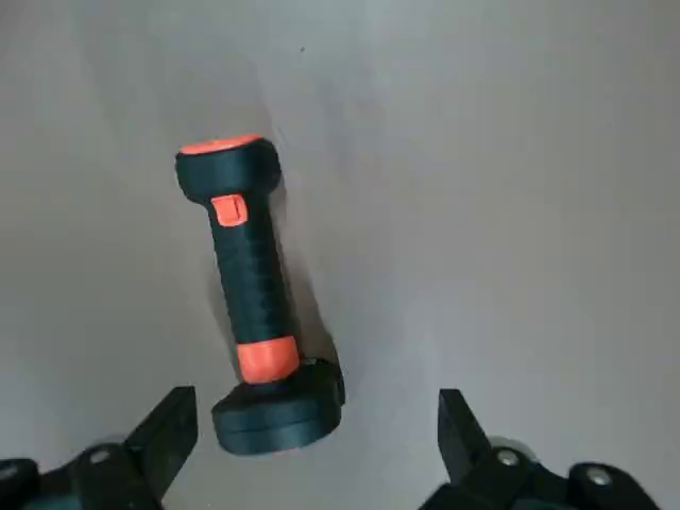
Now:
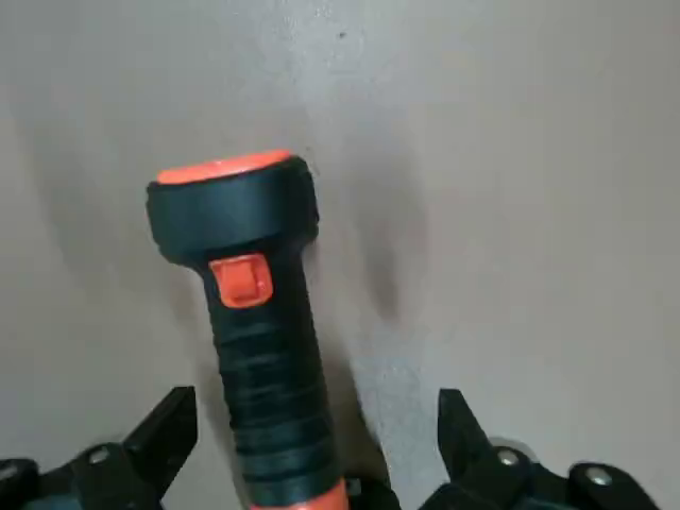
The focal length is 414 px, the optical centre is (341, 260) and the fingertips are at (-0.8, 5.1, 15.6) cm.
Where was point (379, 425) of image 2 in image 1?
[330, 324]
